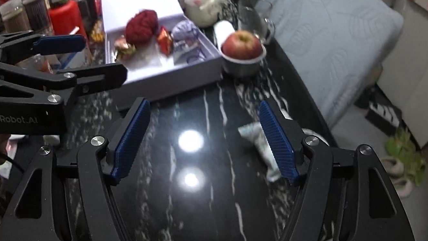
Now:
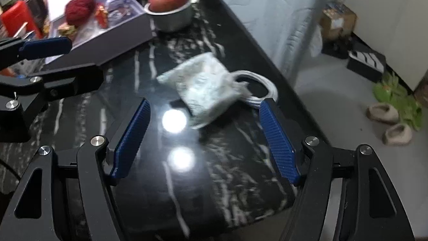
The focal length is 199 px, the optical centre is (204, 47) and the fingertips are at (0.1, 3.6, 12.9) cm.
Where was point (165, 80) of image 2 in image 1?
[246, 134]
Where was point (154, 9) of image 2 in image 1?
[229, 53]
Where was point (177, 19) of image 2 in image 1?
[249, 67]
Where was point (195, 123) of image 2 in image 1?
[270, 175]
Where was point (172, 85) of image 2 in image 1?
[250, 139]
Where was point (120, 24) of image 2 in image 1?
[194, 63]
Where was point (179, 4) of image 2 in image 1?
[255, 55]
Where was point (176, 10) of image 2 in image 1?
[252, 60]
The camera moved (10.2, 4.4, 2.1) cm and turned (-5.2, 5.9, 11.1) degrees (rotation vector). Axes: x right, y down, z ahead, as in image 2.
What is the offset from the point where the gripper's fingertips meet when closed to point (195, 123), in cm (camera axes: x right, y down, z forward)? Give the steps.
In image 1: (270, 175)
Lens distortion: too large to triangulate
Depth: about 21.1 cm
Right of the camera: about -1.0 cm
Down from the camera: about 8.5 cm
From the fingertips = (right, down, depth) - fingertips = (-1.0, 8.5, 21.1) - (0.1, 3.6, 12.9) = (-1.1, 4.9, 8.2) cm
Between the fingers? no
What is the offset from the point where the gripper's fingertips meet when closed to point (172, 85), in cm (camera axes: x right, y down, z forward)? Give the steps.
In image 1: (250, 139)
Lens distortion: too large to triangulate
Depth: about 25.1 cm
Right of the camera: about -4.2 cm
Down from the camera: about 4.9 cm
From the fingertips = (right, down, depth) - fingertips = (-4.2, 4.9, 25.1) - (0.1, 3.6, 12.9) = (-4.3, 1.3, 12.2) cm
Between the fingers? no
